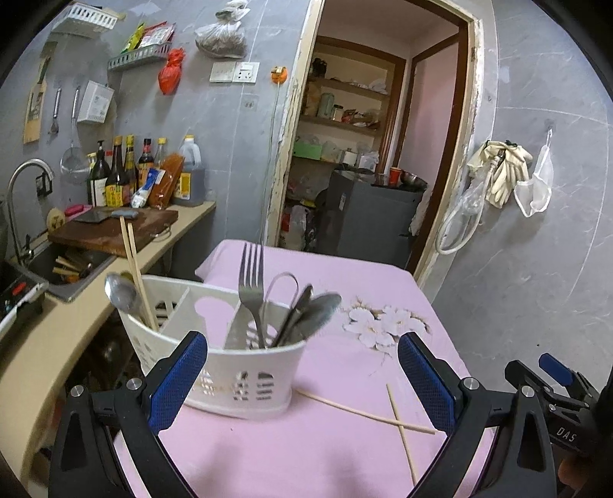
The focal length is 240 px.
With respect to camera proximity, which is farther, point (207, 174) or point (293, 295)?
point (207, 174)

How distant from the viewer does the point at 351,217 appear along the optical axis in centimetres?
123.8

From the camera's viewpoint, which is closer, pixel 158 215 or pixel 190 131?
pixel 158 215

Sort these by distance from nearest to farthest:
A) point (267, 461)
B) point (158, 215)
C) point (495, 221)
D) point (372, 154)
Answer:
1. point (267, 461)
2. point (158, 215)
3. point (495, 221)
4. point (372, 154)

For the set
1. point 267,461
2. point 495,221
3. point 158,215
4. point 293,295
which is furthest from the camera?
point 495,221

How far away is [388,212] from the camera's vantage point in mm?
1238

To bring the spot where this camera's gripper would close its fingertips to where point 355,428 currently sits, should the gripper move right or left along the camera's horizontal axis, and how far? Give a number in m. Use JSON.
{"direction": "right", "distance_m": 0.062}

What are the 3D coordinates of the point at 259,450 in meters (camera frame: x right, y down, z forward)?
(-0.045, 0.189, 0.187)

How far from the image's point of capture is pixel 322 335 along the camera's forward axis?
0.357 metres

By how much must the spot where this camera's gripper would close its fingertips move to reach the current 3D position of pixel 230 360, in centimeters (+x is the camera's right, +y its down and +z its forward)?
(-5.3, 3.5, 3.1)

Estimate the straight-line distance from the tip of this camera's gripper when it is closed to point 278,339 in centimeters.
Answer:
8.1

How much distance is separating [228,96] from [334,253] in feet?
3.323

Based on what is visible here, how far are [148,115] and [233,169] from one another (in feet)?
1.459

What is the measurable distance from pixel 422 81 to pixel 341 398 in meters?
2.059

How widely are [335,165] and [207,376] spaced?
6.677ft

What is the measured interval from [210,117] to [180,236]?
45.4 cm

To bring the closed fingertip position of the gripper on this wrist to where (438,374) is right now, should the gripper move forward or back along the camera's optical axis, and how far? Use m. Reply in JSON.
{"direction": "back", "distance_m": 0.059}

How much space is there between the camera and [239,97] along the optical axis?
63.9cm

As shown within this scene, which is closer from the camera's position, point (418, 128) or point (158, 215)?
point (158, 215)

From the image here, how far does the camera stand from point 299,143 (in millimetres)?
1739

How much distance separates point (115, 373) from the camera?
499 millimetres

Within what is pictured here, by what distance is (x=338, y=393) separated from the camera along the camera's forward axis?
0.268 metres

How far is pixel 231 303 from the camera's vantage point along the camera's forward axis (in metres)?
0.223

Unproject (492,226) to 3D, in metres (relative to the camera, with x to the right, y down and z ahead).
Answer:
(0.747, -0.162, 0.695)

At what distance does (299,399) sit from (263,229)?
0.727 m

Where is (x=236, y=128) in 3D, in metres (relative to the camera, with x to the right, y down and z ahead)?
(-0.230, -0.483, 0.697)

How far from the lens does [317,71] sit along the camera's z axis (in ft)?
4.902
